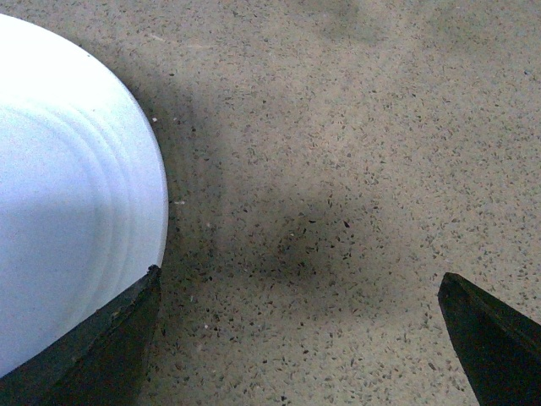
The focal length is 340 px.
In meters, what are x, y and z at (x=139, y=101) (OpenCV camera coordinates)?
(-0.077, -0.061, 0.195)

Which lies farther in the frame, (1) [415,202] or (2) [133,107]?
(1) [415,202]

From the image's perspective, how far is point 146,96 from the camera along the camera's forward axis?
19.7cm

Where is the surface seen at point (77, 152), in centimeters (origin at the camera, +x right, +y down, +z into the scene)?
(-9.8, -2.8, 16.9)

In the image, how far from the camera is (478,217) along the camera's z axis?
20.5 centimetres

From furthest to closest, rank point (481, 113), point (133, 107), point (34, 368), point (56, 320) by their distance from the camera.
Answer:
1. point (481, 113)
2. point (133, 107)
3. point (56, 320)
4. point (34, 368)

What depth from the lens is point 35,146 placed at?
167 millimetres

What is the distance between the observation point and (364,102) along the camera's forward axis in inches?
8.86

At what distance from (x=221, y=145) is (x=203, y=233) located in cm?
5.4

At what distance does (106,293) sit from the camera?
0.14 metres

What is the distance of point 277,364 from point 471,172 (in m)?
0.17

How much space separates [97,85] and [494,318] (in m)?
0.19

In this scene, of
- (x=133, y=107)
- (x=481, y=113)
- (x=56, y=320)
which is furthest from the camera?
(x=481, y=113)

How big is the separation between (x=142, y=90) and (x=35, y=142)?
6.3 centimetres

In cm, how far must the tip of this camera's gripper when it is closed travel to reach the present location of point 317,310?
7.5

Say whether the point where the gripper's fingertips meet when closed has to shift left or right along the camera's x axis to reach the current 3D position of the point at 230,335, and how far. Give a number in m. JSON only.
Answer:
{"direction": "left", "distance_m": 0.027}

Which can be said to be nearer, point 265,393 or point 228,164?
point 265,393

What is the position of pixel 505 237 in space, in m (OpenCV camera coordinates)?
(0.143, 0.018, 0.203)

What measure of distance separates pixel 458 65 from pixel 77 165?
273 mm

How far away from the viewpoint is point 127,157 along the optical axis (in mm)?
163

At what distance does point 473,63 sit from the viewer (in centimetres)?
26.1

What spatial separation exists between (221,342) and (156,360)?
0.03 metres

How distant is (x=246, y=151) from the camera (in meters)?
0.20

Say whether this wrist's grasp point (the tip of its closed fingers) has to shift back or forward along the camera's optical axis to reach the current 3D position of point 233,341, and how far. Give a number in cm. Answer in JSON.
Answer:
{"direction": "forward", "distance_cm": 5.6}

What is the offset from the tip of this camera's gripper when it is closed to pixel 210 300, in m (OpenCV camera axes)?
(-0.037, 0.022, 0.061)

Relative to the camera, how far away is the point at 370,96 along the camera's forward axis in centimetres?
22.8
